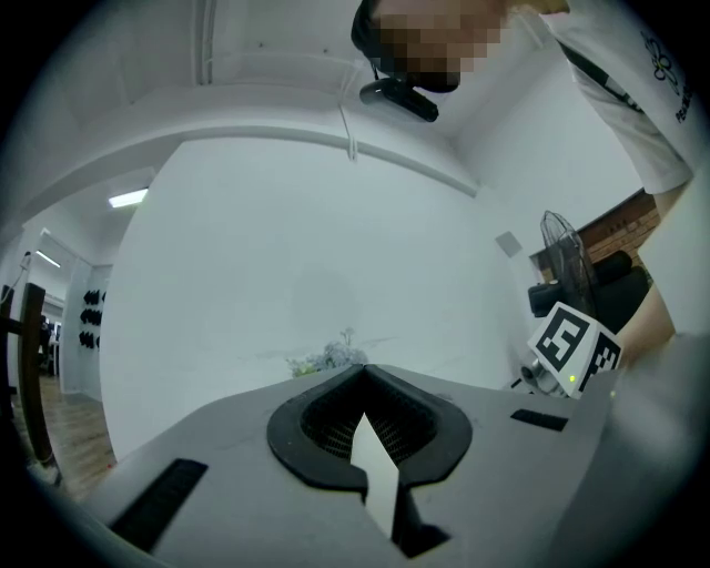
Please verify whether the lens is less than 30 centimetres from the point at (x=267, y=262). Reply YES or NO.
NO.
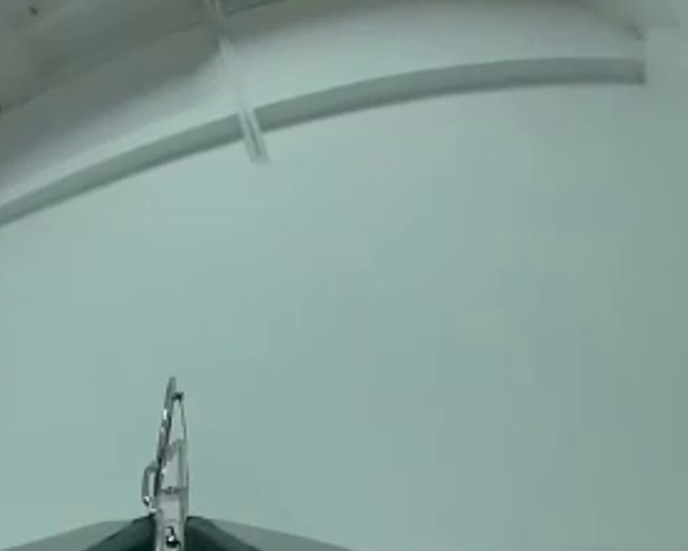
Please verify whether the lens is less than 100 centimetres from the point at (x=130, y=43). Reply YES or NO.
NO.
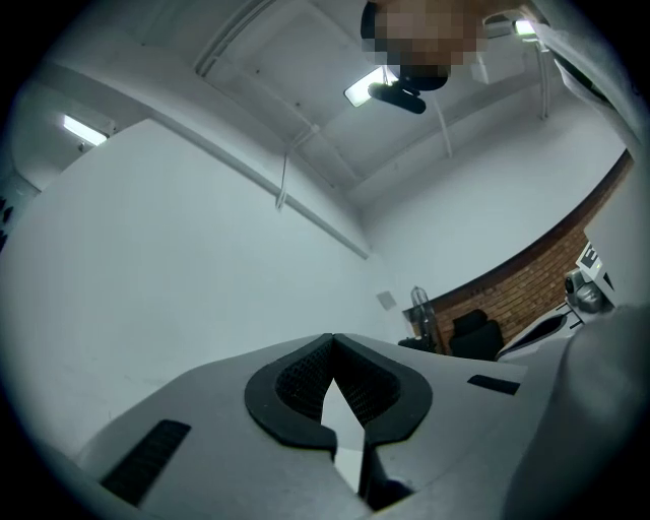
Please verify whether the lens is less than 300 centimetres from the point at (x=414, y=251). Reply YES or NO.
YES.
